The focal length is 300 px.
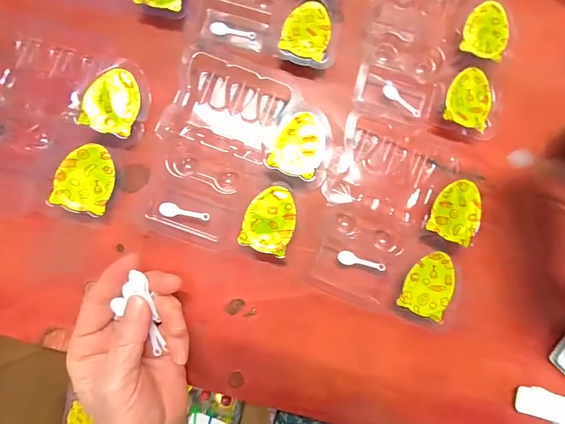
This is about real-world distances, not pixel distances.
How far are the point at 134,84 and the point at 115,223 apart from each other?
113 mm

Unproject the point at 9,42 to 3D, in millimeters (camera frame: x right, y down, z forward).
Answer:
(-229, -143, 255)

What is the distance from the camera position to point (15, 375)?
396 millimetres

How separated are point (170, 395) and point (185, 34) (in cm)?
28.4

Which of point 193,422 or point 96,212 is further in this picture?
point 193,422

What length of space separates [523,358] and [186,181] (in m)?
0.32

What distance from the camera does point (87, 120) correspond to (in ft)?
0.78

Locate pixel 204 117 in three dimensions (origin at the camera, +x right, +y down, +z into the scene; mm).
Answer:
(-66, -80, 257)

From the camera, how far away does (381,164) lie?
0.27m

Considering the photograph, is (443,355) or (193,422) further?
(193,422)

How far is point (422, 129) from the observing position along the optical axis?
10.42 inches

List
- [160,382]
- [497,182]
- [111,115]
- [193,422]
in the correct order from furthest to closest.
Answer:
[193,422] > [497,182] > [111,115] > [160,382]

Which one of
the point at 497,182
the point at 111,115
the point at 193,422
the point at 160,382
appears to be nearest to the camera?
the point at 160,382

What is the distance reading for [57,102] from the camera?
0.801 feet

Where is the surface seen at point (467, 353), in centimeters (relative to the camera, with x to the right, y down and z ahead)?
(15.5, 11.9, 25.5)

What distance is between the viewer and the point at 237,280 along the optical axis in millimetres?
248

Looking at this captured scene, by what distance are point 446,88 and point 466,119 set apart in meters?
0.03

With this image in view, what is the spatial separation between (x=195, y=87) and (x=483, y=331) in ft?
1.05

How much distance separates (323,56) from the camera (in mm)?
259

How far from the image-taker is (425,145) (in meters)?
0.27

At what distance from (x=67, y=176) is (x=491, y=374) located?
1.227ft

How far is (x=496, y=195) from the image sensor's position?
0.27 meters

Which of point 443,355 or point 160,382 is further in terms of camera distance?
point 443,355
